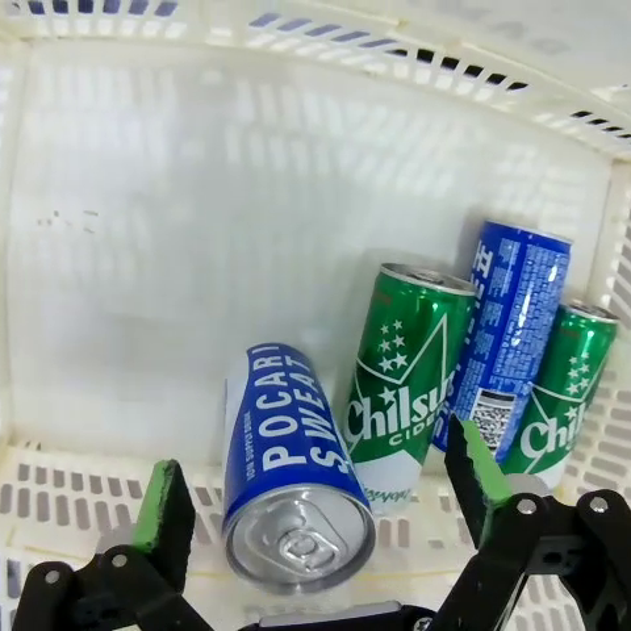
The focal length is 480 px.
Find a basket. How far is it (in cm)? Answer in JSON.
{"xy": [125, 191], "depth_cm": 22.9}
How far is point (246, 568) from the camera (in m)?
0.152
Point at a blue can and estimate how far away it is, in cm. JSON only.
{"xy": [519, 268], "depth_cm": 21.7}
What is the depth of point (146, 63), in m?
0.210
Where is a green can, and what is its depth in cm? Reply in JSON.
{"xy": [420, 308], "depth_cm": 21.5}
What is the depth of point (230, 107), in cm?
22.2
